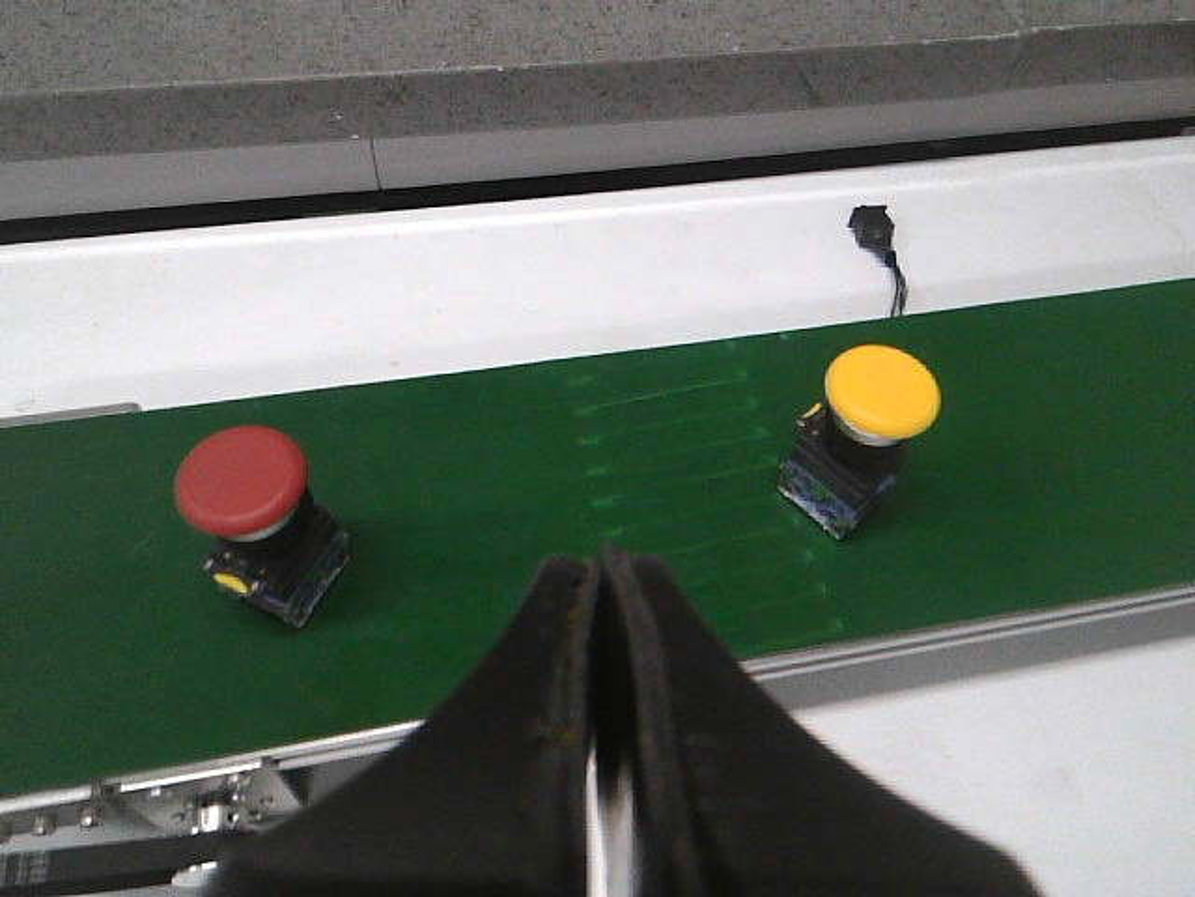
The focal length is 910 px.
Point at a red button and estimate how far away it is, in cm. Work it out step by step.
Pixel: (238, 484)
Edges: (176, 482), (305, 482)
Apparent size = 305 - 176 = 129 px
Actual size ≈ 3.7 cm
Depth = focal length * actual size / apparent size = 910 * 3.7 / 129 = 26.1 cm
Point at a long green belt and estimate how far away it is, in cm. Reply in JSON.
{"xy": [1048, 494], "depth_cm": 37.5}
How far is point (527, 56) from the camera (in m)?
0.483
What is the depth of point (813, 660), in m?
0.338
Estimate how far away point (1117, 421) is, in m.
0.398
